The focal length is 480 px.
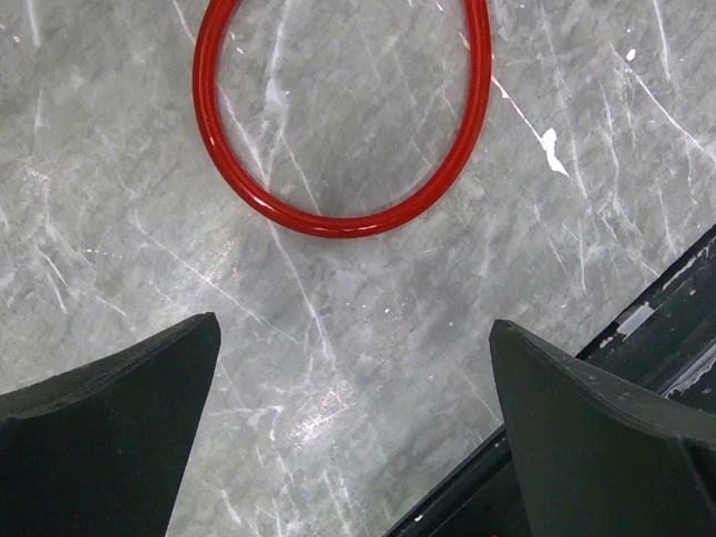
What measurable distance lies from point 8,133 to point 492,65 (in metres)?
0.288

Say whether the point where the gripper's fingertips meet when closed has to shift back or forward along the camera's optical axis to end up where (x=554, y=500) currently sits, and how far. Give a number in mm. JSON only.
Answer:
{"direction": "back", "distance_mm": 52}

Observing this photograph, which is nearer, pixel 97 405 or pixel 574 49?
pixel 97 405

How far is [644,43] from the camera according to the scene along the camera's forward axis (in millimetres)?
314

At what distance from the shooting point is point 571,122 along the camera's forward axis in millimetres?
314

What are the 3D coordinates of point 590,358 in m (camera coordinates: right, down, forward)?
(0.165, 0.064, 0.336)

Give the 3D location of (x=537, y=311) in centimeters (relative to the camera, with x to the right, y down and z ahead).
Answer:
(12.3, 3.0, 32.7)

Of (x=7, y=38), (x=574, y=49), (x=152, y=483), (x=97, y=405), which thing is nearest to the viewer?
(x=97, y=405)

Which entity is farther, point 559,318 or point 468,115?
point 559,318

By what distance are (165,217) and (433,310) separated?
177 millimetres

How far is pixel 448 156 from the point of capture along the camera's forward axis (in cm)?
30.0

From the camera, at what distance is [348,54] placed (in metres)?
0.292

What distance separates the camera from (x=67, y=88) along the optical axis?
0.905ft

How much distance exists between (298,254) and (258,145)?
6.9cm

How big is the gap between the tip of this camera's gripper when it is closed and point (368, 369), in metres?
0.175

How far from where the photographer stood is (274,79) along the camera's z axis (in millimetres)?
289

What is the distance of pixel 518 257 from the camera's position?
321mm

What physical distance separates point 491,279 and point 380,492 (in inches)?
6.47

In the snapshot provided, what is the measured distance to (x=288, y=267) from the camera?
303 mm

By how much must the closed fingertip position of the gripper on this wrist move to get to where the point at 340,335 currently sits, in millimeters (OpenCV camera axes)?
(-9, 24, 163)

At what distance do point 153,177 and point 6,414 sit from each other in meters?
0.235

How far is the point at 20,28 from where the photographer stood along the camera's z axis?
0.270m

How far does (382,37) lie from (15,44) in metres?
0.206

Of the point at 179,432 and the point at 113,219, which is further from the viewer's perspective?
the point at 113,219

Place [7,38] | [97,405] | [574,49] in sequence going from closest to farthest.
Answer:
[97,405]
[7,38]
[574,49]

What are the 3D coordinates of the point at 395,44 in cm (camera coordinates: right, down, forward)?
(2.3, -13.7, 29.5)

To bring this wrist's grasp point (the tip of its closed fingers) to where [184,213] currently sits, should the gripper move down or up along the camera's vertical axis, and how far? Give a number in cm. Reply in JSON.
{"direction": "up", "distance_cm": 5.1}
